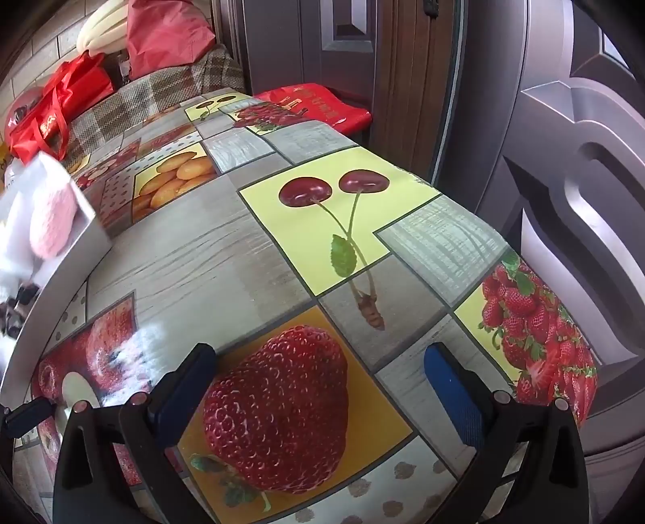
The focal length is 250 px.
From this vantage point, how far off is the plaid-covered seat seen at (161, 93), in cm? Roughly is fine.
about 44 cm
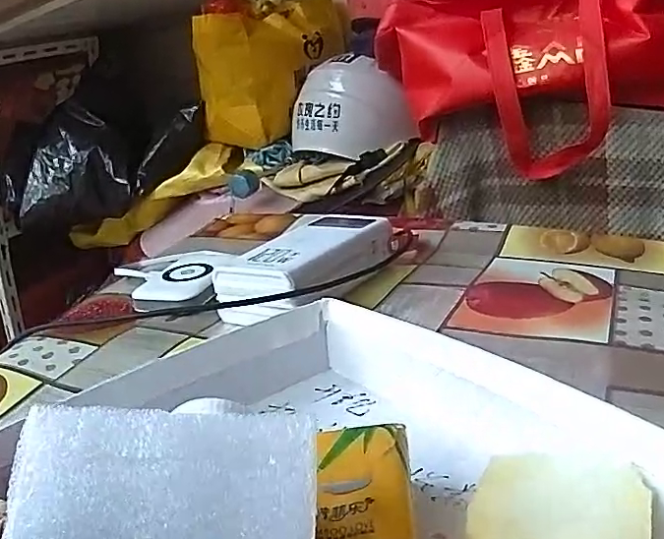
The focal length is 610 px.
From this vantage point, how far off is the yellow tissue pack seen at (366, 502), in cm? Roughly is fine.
about 18 cm
